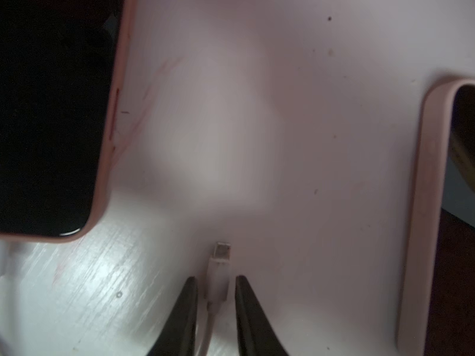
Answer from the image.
The camera sees the phone at <30, 60> at a depth of 7.5 centimetres.
Laterally, the phone at <30, 60> lies away from the gripper tips by 7.0 centimetres to the left.
